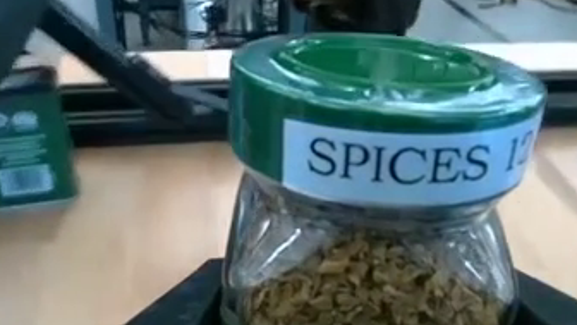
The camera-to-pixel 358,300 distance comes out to 3 inches.
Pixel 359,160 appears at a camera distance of 3 inches.
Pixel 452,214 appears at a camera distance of 3 inches.
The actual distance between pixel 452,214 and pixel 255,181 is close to 1 inch.
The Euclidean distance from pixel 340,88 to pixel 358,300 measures 1 inch.
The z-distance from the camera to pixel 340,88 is 3 inches.
